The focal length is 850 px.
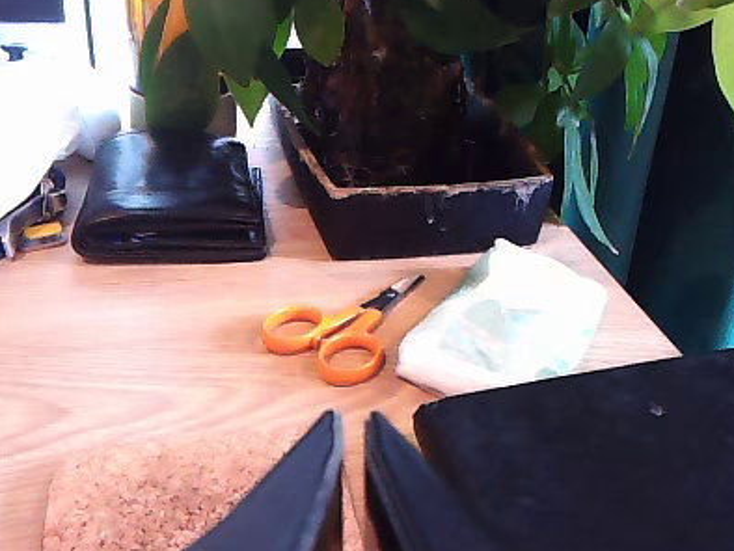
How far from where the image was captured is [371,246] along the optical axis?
42.3 cm

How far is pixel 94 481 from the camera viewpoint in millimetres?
282

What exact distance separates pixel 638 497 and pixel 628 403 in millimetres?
45

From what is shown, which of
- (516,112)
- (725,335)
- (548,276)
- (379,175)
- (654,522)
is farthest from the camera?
(725,335)

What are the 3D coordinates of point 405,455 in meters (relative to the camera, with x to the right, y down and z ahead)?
(0.005, 0.024, 0.113)

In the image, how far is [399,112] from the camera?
0.468 meters

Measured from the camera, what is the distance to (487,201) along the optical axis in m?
0.421

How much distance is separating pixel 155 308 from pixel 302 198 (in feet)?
0.435

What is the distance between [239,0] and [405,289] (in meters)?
0.153

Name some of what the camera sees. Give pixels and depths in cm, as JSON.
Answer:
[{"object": "plant pot", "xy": [410, 190], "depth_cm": 40.8}, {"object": "cork coaster", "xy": [157, 525], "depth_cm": 26.8}, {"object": "black wallet", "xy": [172, 194], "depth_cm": 42.0}]

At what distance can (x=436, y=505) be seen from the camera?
0.099 metres

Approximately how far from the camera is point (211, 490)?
28.2cm

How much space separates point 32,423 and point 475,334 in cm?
17.0

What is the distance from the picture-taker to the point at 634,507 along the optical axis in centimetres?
25.6

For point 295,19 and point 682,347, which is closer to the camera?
point 295,19

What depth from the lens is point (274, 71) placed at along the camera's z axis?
1.361 feet

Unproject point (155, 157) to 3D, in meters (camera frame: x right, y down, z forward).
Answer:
(-0.114, -0.064, 0.453)

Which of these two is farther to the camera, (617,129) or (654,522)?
(617,129)
